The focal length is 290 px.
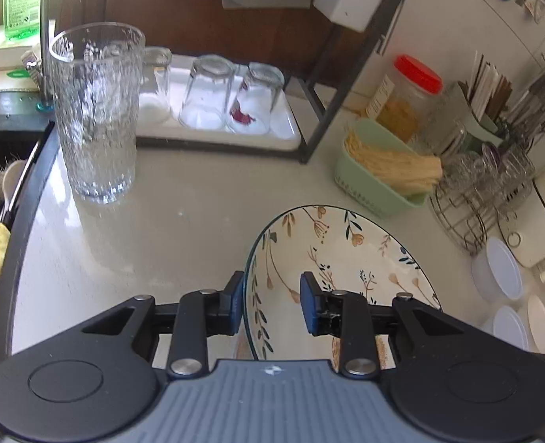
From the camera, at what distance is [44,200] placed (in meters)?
0.235

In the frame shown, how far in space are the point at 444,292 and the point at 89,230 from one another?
0.433 m

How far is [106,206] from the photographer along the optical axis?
261mm

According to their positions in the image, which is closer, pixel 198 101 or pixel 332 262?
pixel 332 262

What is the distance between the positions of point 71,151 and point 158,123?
14.4 centimetres

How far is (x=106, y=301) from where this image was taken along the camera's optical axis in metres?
0.213

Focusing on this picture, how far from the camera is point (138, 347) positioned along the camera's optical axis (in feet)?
0.233

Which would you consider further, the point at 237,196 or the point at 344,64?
the point at 344,64

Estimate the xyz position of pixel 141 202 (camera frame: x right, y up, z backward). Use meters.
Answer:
(-0.131, 0.018, -0.278)

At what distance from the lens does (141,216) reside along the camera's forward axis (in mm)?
269

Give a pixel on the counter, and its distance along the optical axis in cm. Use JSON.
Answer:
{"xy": [180, 207], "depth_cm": 29.1}

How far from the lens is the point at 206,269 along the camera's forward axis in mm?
264

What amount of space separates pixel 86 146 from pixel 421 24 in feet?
1.683

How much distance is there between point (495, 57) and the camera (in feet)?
1.380

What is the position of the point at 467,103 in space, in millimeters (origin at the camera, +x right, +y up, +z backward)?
(369, 219, -441)

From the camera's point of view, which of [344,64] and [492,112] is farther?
[492,112]

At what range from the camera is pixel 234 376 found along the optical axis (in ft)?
0.190

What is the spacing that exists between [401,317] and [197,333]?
63 mm

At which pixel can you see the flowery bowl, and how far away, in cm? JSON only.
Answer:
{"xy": [338, 254], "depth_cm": 23.6}
